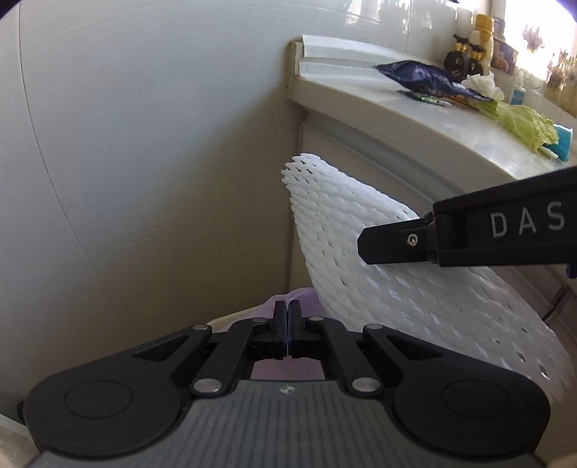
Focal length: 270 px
1. What's the distance to the spot at (228, 432) from the camera position?
Approximately 4.5 cm
2. What's the distance to the spot at (106, 379) from the camera position?
Approximately 5.3 cm
3. What's the distance to the spot at (212, 374) from the camera position?
Approximately 6.4 cm
4. What's the distance to the spot at (433, 68) from the camera position?
Approximately 22.7 cm
